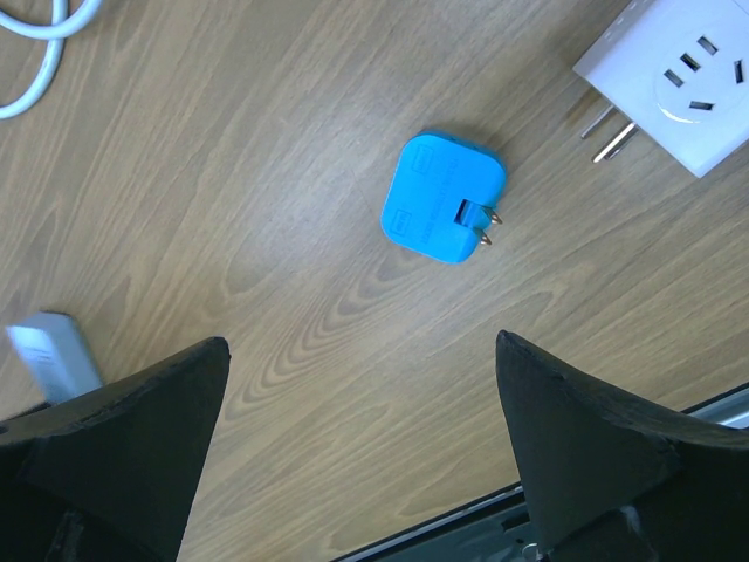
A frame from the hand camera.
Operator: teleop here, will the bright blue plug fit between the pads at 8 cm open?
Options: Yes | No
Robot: Yes
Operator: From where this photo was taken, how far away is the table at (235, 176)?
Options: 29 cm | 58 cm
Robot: 29 cm
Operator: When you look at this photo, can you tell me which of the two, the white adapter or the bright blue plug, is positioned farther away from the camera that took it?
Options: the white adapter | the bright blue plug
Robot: the bright blue plug
